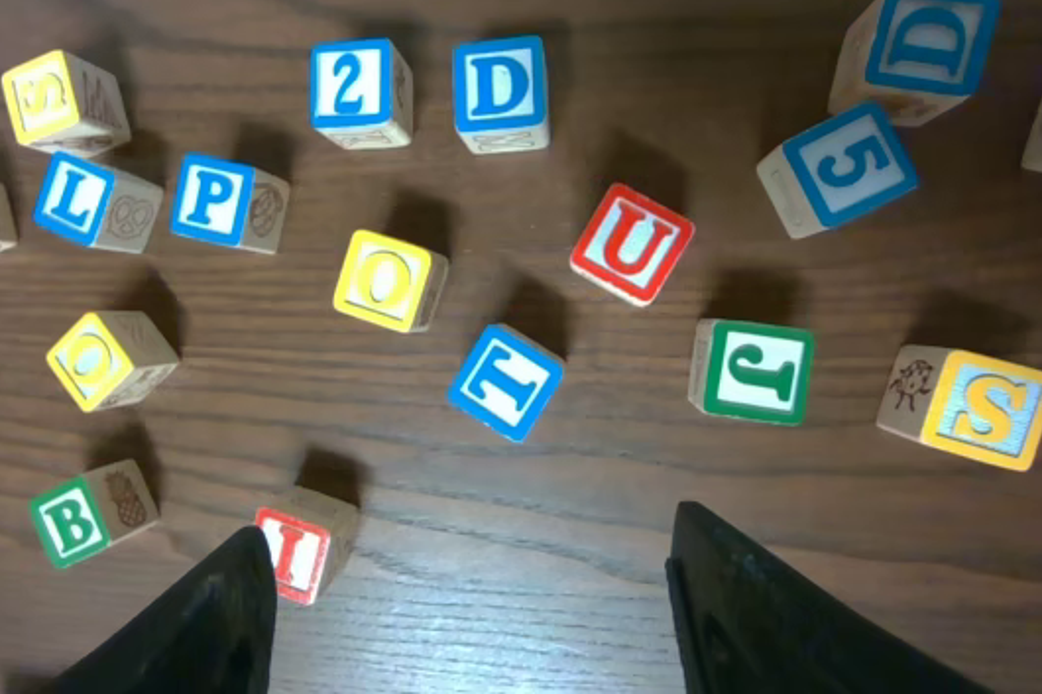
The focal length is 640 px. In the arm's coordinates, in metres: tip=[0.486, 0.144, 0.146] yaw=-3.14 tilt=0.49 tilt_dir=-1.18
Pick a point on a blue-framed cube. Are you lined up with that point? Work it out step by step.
Blue-framed cube: pixel (510, 376)
Where the gripper would land: (534, 438)
Offset right in the image ~ -0.006 m
Offset up in the image ~ 0.025 m
Image right, in the arm's axes = (cos(yaw), sin(yaw)) = (cos(-3.14), sin(-3.14)) = (-1.000, -0.002)
Image up, in the arm's axes = (-sin(yaw), cos(yaw)) = (0.002, -1.000)
Move = offset right * image right + offset up * image up = -0.006 * (-1.000, -0.002) + 0.025 * (0.002, -1.000) = (0.006, -0.025) m
Target = tip + move = (0.486, 0.144) + (0.006, -0.025) = (0.492, 0.119) m
Length of the move = sqrt(0.006**2 + (-0.025)**2) = 0.026 m
Lined up (within 0.02 m)? 0.026 >= 0.02, so no
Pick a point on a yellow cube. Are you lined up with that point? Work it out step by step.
Yellow cube: pixel (392, 280)
Where the gripper would land: (534, 438)
Offset right in the image ~ -0.047 m
Offset up in the image ~ 0.058 m
Image right, in the arm's axes = (cos(yaw), sin(yaw)) = (cos(-3.14), sin(-3.14)) = (-1.000, -0.002)
Image up, in the arm's axes = (-sin(yaw), cos(yaw)) = (0.002, -1.000)
Move = offset right * image right + offset up * image up = -0.047 * (-1.000, -0.002) + 0.058 * (0.002, -1.000) = (0.047, -0.058) m
Target = tip + move = (0.486, 0.144) + (0.047, -0.058) = (0.533, 0.086) m
Length of the move = sqrt(0.047**2 + (-0.058)**2) = 0.075 m
Lined up (within 0.02 m)? 0.075 >= 0.02, so no
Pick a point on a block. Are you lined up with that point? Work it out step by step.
Block: pixel (637, 234)
Where the gripper would land: (534, 438)
Offset right in the image ~ 0.035 m
Offset up in the image ~ 0.071 m
Image right, in the arm's axes = (cos(yaw), sin(yaw)) = (cos(-3.14), sin(-3.14)) = (-1.000, -0.002)
Image up, in the arm's axes = (-sin(yaw), cos(yaw)) = (0.002, -1.000)
Move = offset right * image right + offset up * image up = 0.035 * (-1.000, -0.002) + 0.071 * (0.002, -1.000) = (-0.035, -0.071) m
Target = tip + move = (0.486, 0.144) + (-0.035, -0.071) = (0.451, 0.073) m
Length of the move = sqrt((-0.035)**2 + (-0.071)**2) = 0.079 m
Lined up (within 0.02 m)? 0.079 >= 0.02, so no
